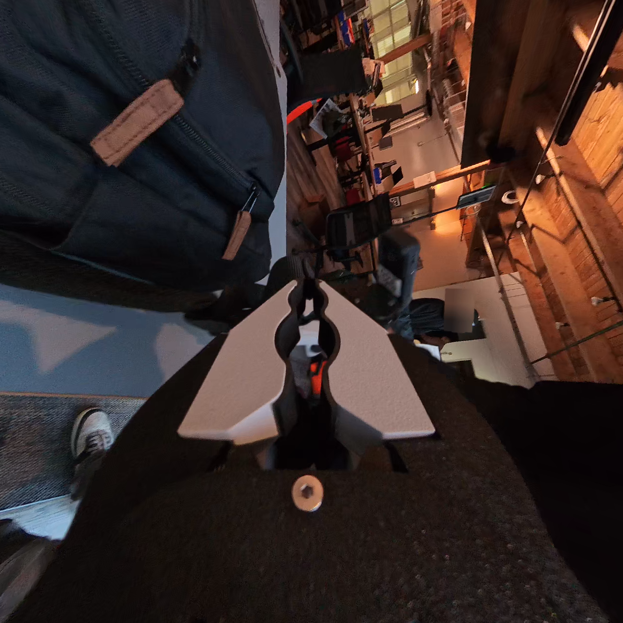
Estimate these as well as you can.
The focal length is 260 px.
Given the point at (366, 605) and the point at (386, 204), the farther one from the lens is the point at (386, 204).
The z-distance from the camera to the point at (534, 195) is 4815 millimetres.
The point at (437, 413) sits 69 millimetres from the camera.
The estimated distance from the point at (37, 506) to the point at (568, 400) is 1197 millimetres.
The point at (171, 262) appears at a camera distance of 245 millimetres.
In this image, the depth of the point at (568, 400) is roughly 298 millimetres.
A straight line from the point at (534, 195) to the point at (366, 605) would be 6657 millimetres long.
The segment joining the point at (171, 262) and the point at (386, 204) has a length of 2511 millimetres.
